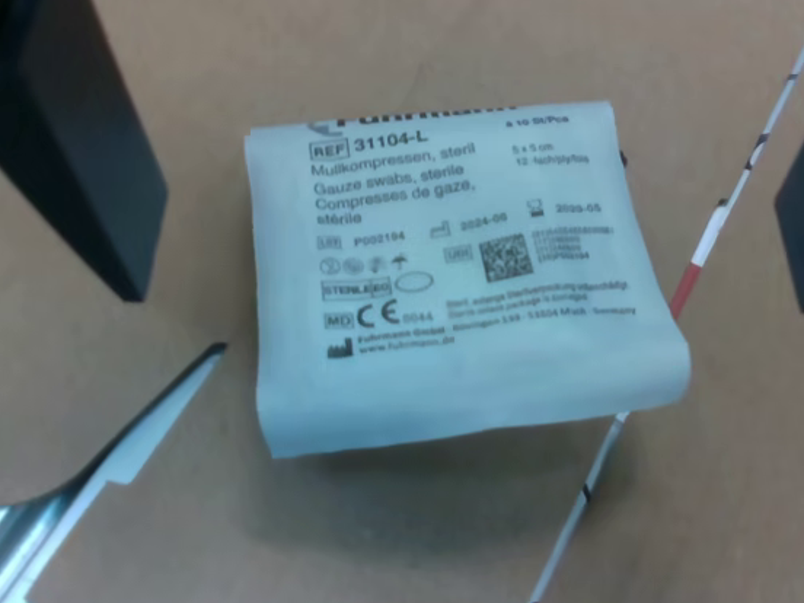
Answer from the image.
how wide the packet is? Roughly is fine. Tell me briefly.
The packet: about 3 inches.
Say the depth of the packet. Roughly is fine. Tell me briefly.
I'd estimate 6 inches.
